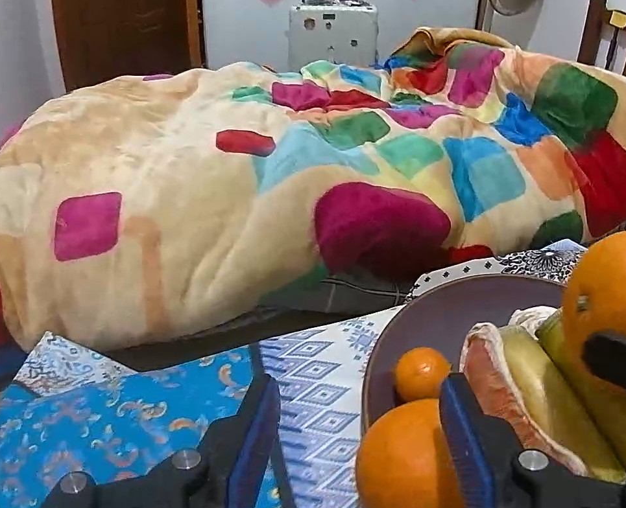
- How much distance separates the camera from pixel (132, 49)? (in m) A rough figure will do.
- about 2.03 metres
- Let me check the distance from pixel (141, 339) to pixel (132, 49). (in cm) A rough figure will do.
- about 233 centimetres
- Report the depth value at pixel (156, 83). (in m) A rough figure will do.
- about 0.75 metres
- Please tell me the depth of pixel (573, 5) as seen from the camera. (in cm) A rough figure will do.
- about 119 centimetres
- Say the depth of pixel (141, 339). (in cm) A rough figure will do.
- about 38 centimetres
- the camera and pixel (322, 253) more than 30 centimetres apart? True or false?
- true
